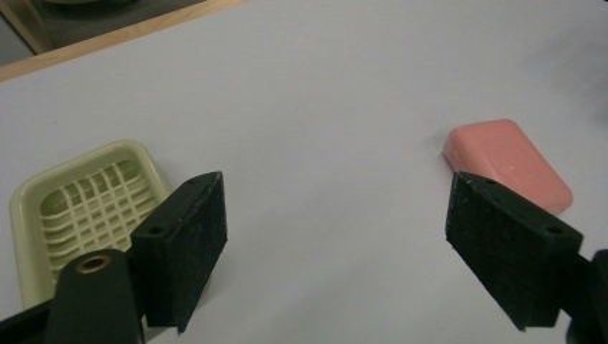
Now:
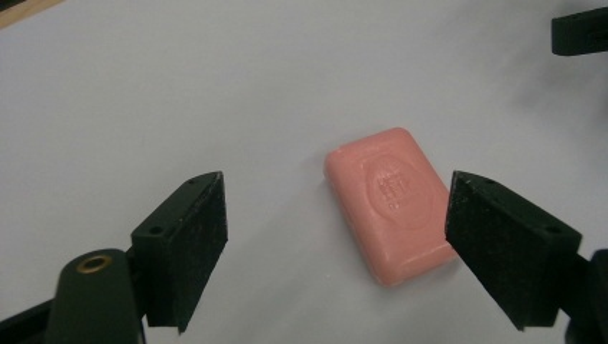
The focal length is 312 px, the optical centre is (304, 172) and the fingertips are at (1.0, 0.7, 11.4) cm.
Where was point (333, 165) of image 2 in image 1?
[458, 136]
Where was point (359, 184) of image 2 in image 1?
[480, 150]
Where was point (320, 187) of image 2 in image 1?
[437, 158]
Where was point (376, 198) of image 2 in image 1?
[494, 161]
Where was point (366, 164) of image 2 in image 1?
[484, 139]
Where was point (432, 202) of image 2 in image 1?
[538, 168]
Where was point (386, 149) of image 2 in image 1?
[499, 132]
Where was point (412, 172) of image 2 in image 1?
[520, 149]
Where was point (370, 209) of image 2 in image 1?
[491, 167]
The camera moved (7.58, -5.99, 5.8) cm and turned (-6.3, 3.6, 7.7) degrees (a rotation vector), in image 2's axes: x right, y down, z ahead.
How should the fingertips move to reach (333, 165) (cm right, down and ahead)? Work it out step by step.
Match in image 1: (458, 136)
Lens distortion: small
Corrected for the turn = (458, 136) rotated by (6.3, -3.6, -7.7) degrees = (429, 83)
Disparity in x = 429 − 333 = 96 px
Pixels from centre = 429 − 304 = 125 px
Depth = (focal length × move right − pixels from centre × move ahead) ÷ disparity = (312 × 7.58 − 125 × 5.8) ÷ 96 = (2364.96 − 725) ÷ 96 = 1639.96 ÷ 96 = 17.1 cm
Right of the camera = (x − centre x) × depth ÷ focal length = (333 − 304) × 17.1 ÷ 312 = 1.6 cm
Down from the camera = (y − centre y) × depth ÷ focal length = (165 − 172) × 17.1 ÷ 312 = -0.4 cm
From the fingertips = (right, down, depth) − fingertips = (1.6, -0.4, 17.1) − (1.0, 0.7, 11.4) = (0.6, -1.1, 5.7) cm
Between the fingers? no
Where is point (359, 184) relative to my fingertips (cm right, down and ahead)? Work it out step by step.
Match in image 1: (480, 150)
Lens distortion: small
Corrected for the turn = (480, 150) rotated by (6.3, -3.6, -7.7) degrees = (451, 95)
Disparity in x = 451 − 359 = 92 px
Pixels from centre = 451 − 304 = 147 px
Depth = (focal length × move right − pixels from centre × move ahead) ÷ disparity = (312 × 7.58 − 147 × 5.8) ÷ 92 = (2364.96 − 852.6) ÷ 92 = 1512.36 ÷ 92 = 16.4 cm
Right of the camera = (x − centre x) × depth ÷ focal length = (359 − 304) × 16.4 ÷ 312 = 2.9 cm
Down from the camera = (y − centre y) × depth ÷ focal length = (184 − 172) × 16.4 ÷ 312 = 0.6 cm
From the fingertips = (right, down, depth) − fingertips = (2.9, 0.6, 16.4) − (1.0, 0.7, 11.4) = (1.9, -0.1, 5.0) cm
Between the fingers? no
